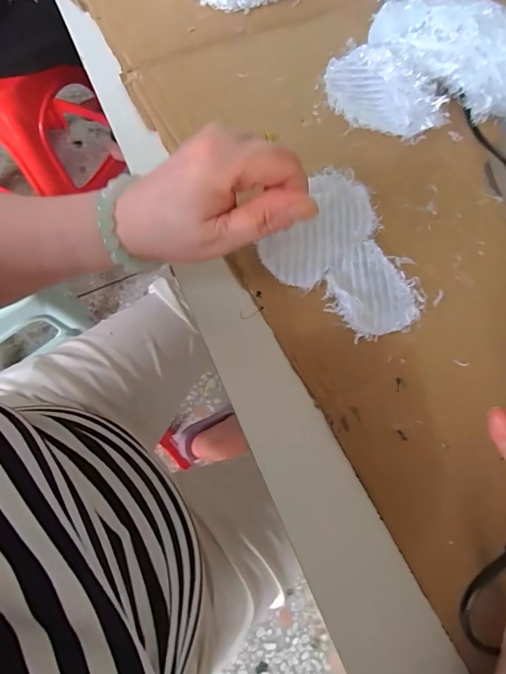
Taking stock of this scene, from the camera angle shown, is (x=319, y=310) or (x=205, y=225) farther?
(x=319, y=310)

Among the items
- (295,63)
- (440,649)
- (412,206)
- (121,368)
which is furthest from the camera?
(121,368)

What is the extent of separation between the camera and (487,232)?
30.6 cm

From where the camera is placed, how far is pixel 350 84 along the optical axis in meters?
0.34

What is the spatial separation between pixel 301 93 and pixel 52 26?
0.70m

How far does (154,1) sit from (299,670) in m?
1.17

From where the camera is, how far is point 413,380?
26.9cm

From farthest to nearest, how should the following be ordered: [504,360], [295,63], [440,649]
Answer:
[295,63] > [504,360] > [440,649]

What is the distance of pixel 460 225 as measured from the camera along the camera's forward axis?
307 millimetres

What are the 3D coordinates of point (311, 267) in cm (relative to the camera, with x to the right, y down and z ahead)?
(4.4, -5.4, 28.4)

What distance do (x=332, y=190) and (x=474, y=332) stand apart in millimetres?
150

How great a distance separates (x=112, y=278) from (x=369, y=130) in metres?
0.97

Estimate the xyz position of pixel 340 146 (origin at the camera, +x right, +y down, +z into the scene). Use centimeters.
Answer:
(7.7, -16.9, 32.6)

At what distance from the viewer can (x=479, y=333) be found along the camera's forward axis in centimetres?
28.2

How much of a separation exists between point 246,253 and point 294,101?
0.17m

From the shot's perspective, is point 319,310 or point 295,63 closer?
point 319,310

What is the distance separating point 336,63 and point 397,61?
0.06 meters

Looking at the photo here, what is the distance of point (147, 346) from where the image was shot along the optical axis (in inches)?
18.78

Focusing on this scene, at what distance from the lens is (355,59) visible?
0.34 meters

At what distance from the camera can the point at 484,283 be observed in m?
0.29

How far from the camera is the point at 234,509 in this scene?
46.7 cm

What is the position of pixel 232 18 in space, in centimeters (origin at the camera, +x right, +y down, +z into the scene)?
(-2.0, -32.7, 37.3)

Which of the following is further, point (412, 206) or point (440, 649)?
point (412, 206)
